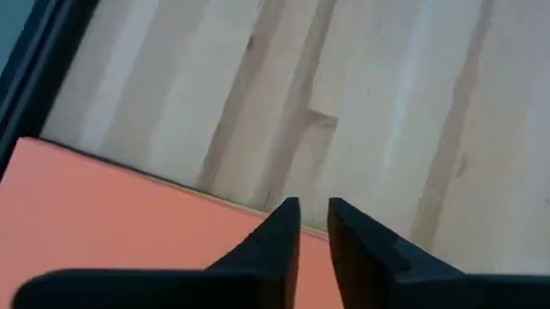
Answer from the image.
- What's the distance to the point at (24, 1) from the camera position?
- Depth: 26.4 cm.
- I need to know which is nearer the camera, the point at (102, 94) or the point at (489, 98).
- I'd say the point at (489, 98).
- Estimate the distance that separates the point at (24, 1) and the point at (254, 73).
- Straight line: 20.0 cm.
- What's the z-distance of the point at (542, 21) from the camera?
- About 22.4 cm from the camera.
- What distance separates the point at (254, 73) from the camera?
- About 24.7 cm.
